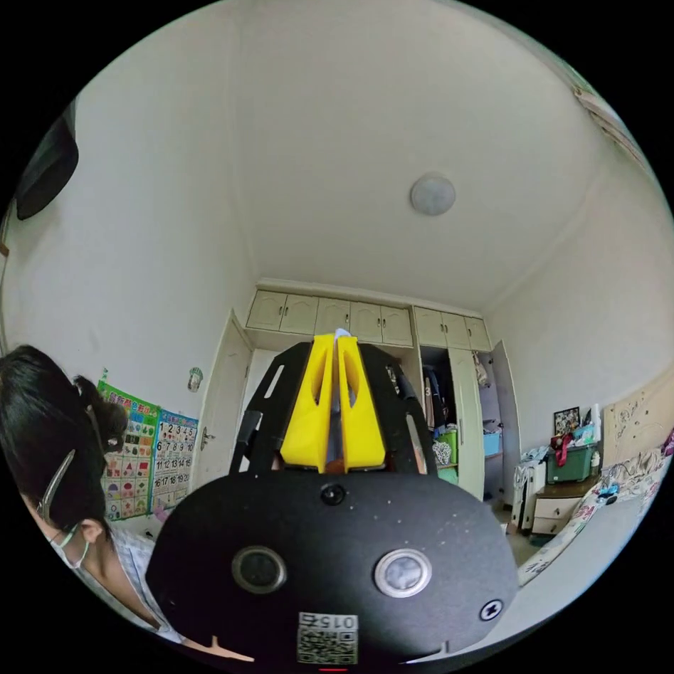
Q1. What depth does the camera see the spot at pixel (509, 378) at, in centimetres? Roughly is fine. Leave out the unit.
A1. 248

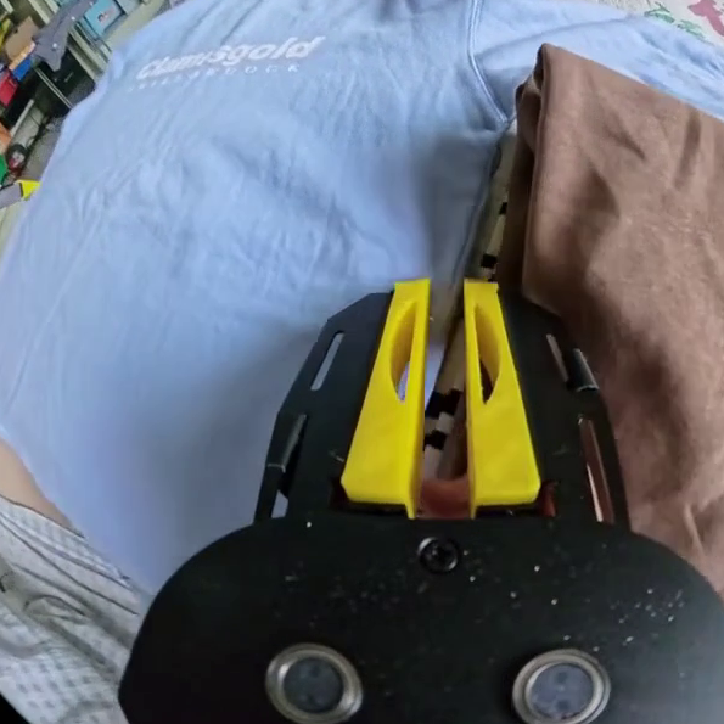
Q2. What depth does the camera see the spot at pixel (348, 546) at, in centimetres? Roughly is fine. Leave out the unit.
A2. 5

